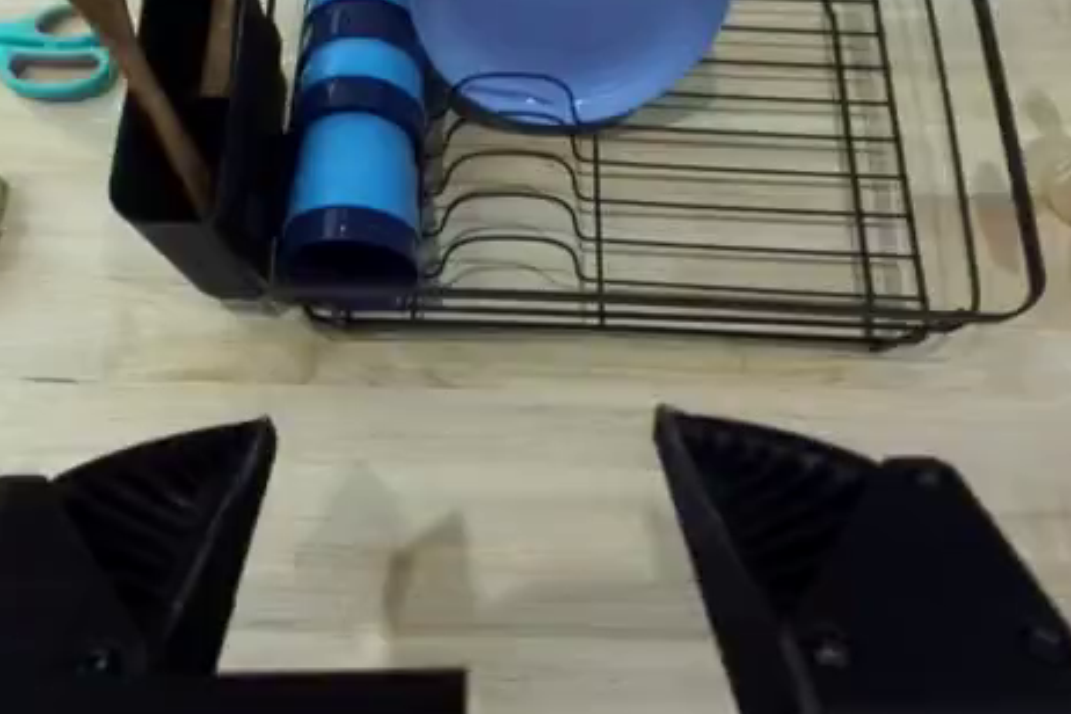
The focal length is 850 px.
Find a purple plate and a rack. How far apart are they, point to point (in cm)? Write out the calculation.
Purple plate: at (571, 22), depth ≈ 49.4 cm
Rack: at (722, 207), depth ≈ 53.9 cm
Gap across the image ≈ 14.3 cm
Depth gap = 53.9 - 49.4 = 4.5 cm
Total distance = √(gap across the image² + depth gap²) = √(14.3² + 4.5²) = 15.0 cm
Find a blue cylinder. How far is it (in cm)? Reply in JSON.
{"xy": [353, 124], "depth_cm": 45.3}
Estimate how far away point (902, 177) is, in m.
0.545
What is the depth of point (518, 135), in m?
0.555
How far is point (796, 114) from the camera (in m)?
0.564
